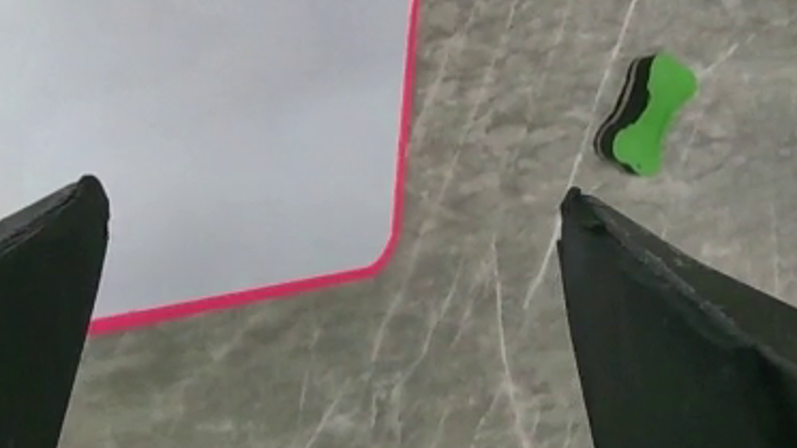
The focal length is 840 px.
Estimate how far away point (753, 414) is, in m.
0.077
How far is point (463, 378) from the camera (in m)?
0.489
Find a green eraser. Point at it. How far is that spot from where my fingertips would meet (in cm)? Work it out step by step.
Where the fingertips would meet: at (332, 208), depth ~ 14.9 cm
Green eraser: at (660, 82), depth ~ 51.0 cm
Forward = object depth - fingertip depth = 51.0 - 14.9 = 36.1 cm
Right of the fingertips ~ 18.6 cm
Down from the fingertips ~ -3.3 cm
Distance = sqrt(forward**2 + right**2 + down**2) = sqrt(36.1**2 + 18.6**2 + (-3.3)**2) = 40.7 cm
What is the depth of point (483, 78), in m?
0.494
